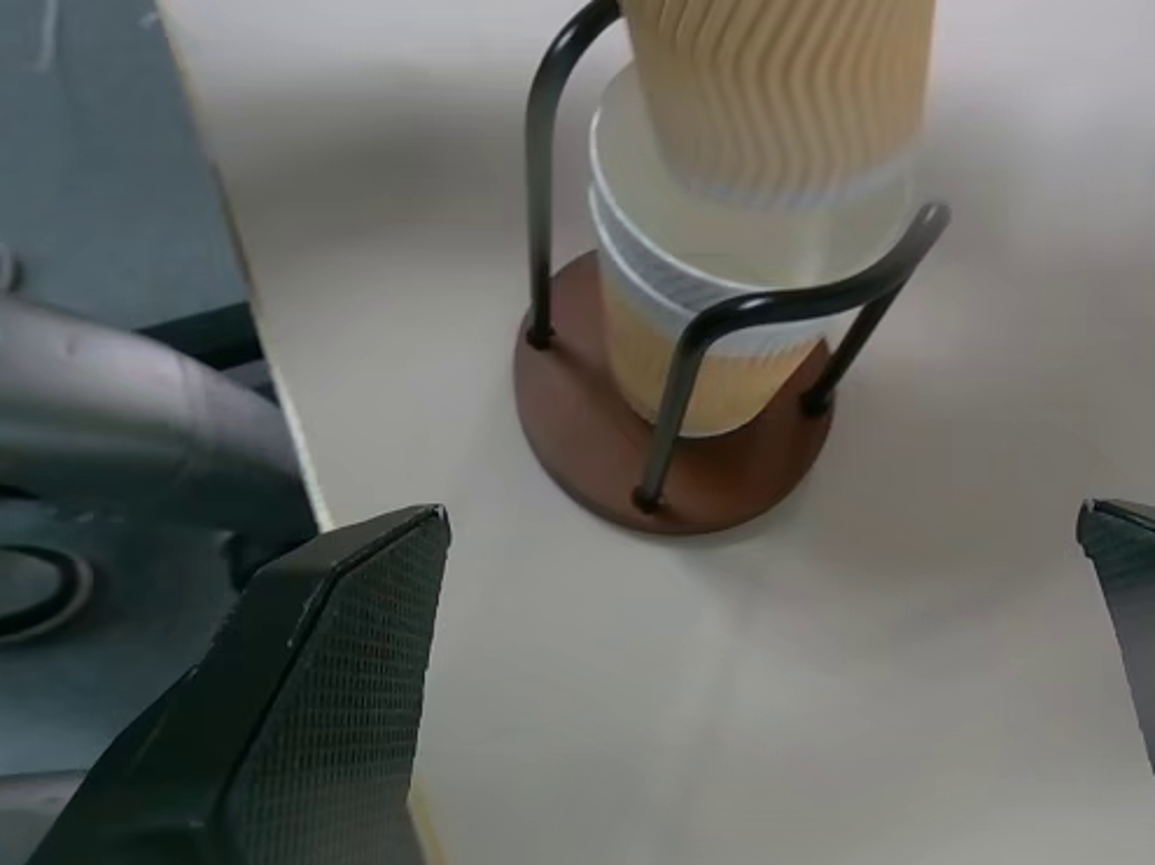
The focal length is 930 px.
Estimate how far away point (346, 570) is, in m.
0.078
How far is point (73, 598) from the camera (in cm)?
89.9
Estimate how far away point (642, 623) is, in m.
0.279
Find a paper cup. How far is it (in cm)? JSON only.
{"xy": [775, 3], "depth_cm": 13.2}
